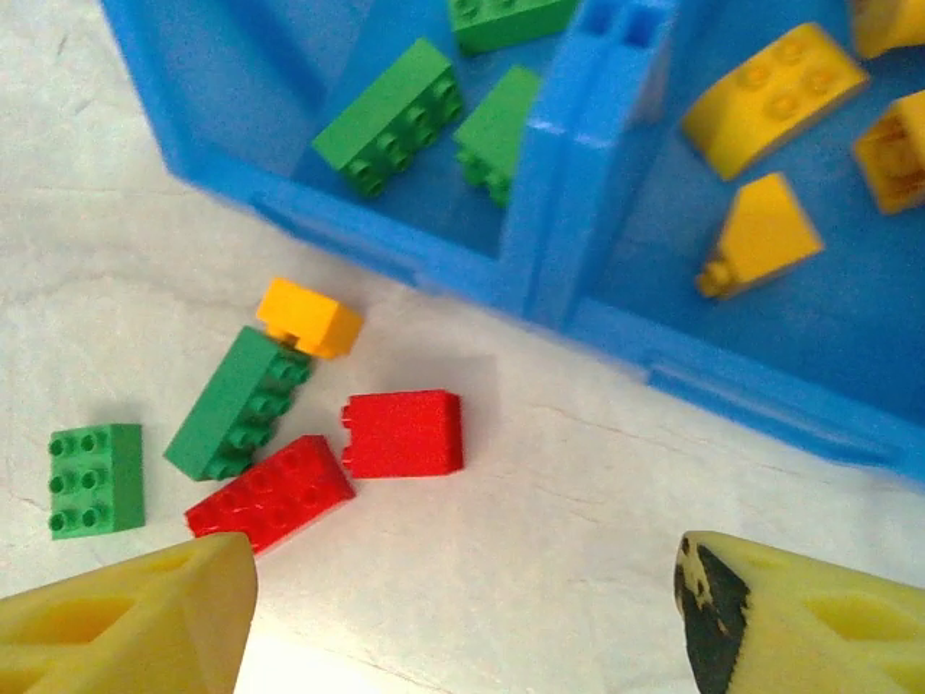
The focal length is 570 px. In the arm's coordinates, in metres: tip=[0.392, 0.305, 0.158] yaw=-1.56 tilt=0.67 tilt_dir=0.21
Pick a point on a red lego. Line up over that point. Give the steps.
Red lego: pixel (406, 434)
Where the gripper would land: (520, 503)
Offset right in the image ~ -0.039 m
Offset up in the image ~ 0.026 m
Image right, in the arm's axes = (cos(yaw), sin(yaw)) = (cos(-1.56), sin(-1.56)) = (0.011, -1.000)
Image up, in the arm's axes = (-sin(yaw), cos(yaw)) = (1.000, 0.011)
Move = offset right * image right + offset up * image up = -0.039 * (0.011, -1.000) + 0.026 * (1.000, 0.011) = (0.026, 0.039) m
New position = tip + move = (0.392, 0.305) + (0.026, 0.039) = (0.418, 0.344) m
Length of the move = sqrt(0.026**2 + 0.039**2) = 0.047 m
Lined up to begin with (within 0.02 m)? 0.047 >= 0.02, so no
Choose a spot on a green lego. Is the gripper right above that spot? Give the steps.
Green lego: pixel (396, 116)
Where the gripper would land: (520, 503)
Offset right in the image ~ -0.042 m
Offset up in the image ~ 0.153 m
Image right, in the arm's axes = (cos(yaw), sin(yaw)) = (cos(-1.56), sin(-1.56)) = (0.011, -1.000)
Image up, in the arm's axes = (-sin(yaw), cos(yaw)) = (1.000, 0.011)
Move = offset right * image right + offset up * image up = -0.042 * (0.011, -1.000) + 0.153 * (1.000, 0.011) = (0.153, 0.044) m
New position = tip + move = (0.392, 0.305) + (0.153, 0.044) = (0.545, 0.349) m
Length of the move = sqrt(0.153**2 + 0.044**2) = 0.159 m
Lined up (within 0.02 m)? 0.159 >= 0.02, so no
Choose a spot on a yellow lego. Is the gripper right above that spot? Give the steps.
Yellow lego: pixel (791, 83)
Where the gripper would land: (520, 503)
Offset right in the image ~ 0.108 m
Offset up in the image ~ 0.153 m
Image right, in the arm's axes = (cos(yaw), sin(yaw)) = (cos(-1.56), sin(-1.56)) = (0.011, -1.000)
Image up, in the arm's axes = (-sin(yaw), cos(yaw)) = (1.000, 0.011)
Move = offset right * image right + offset up * image up = 0.108 * (0.011, -1.000) + 0.153 * (1.000, 0.011) = (0.154, -0.106) m
New position = tip + move = (0.392, 0.305) + (0.154, -0.106) = (0.546, 0.199) m
Length of the move = sqrt(0.154**2 + (-0.106)**2) = 0.187 m
Lined up (within 0.02 m)? 0.187 >= 0.02, so no
